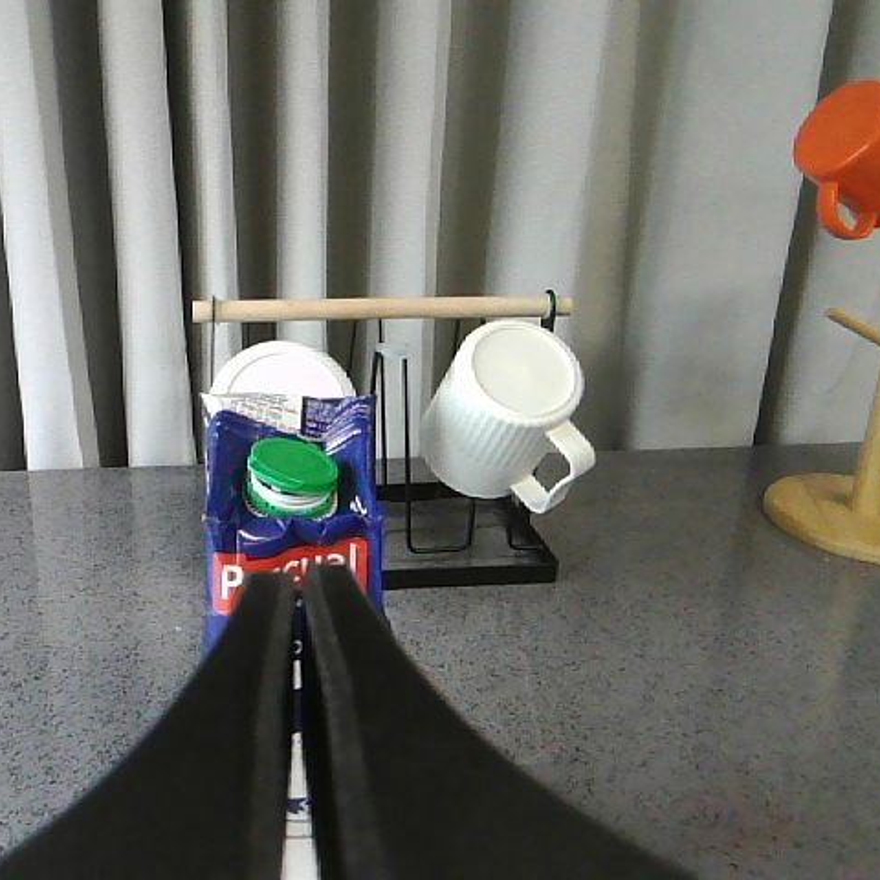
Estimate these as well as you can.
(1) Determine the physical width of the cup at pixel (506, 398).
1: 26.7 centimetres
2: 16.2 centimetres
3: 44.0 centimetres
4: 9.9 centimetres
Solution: 4: 9.9 centimetres
